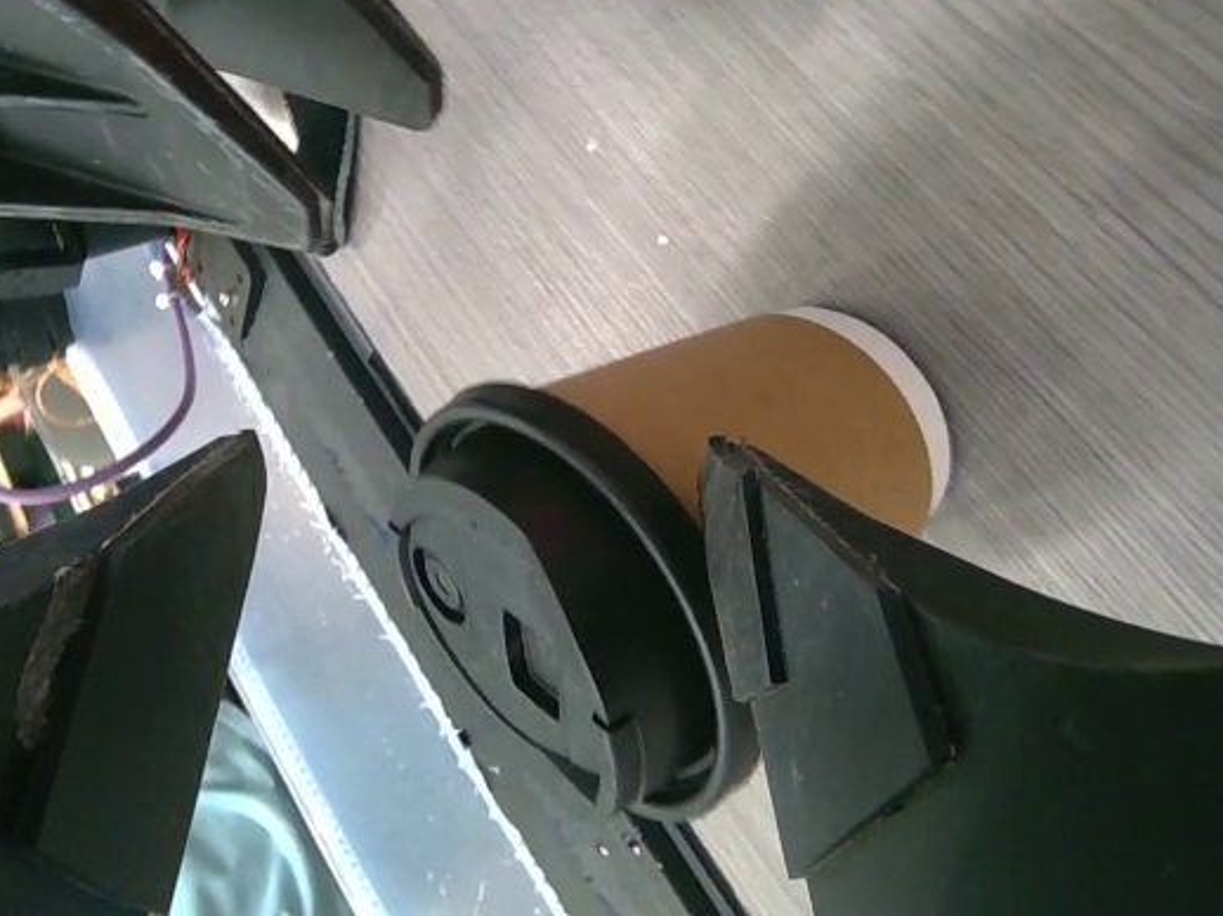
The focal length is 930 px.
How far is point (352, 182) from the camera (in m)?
0.378
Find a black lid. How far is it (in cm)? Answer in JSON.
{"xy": [551, 555], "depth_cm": 15.0}
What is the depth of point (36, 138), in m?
0.173
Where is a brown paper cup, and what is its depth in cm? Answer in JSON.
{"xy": [808, 385], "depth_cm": 18.5}
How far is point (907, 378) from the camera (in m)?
0.198
